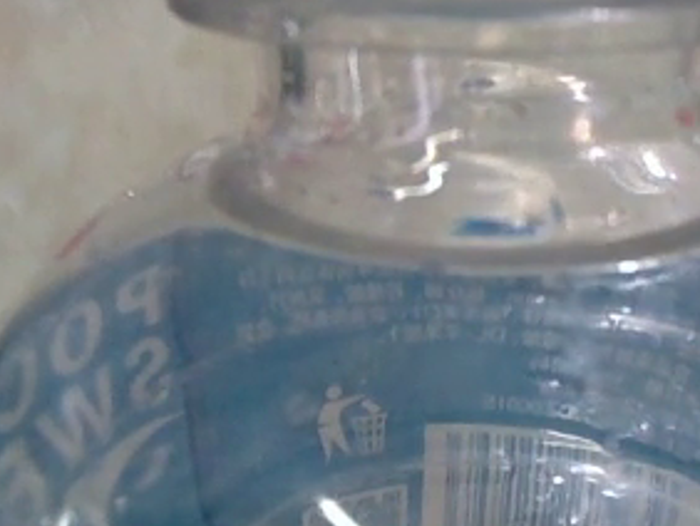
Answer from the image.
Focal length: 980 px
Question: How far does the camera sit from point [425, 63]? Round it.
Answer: 7 centimeters.

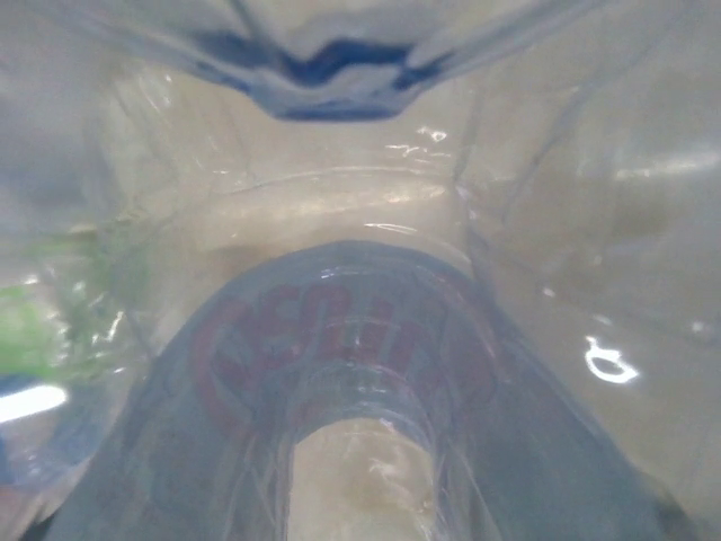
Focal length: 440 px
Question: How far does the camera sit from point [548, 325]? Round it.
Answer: 16 centimeters.

